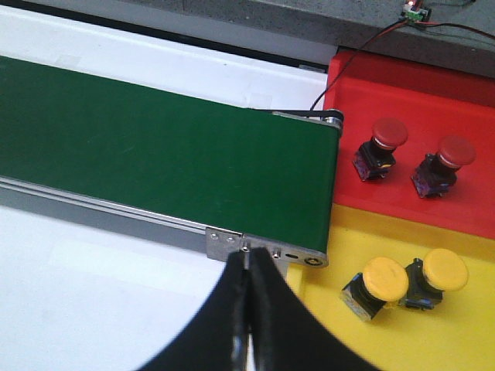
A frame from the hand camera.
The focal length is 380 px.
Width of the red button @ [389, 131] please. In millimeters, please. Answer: 36 millimeters.
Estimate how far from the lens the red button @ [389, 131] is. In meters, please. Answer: 0.413 meters.
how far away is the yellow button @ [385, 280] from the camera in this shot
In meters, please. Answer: 0.323 meters.
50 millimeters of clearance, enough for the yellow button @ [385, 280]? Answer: Yes.
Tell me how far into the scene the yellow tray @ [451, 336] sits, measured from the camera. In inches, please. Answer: 14.7 inches.
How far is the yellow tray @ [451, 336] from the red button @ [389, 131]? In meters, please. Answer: 0.213 meters.
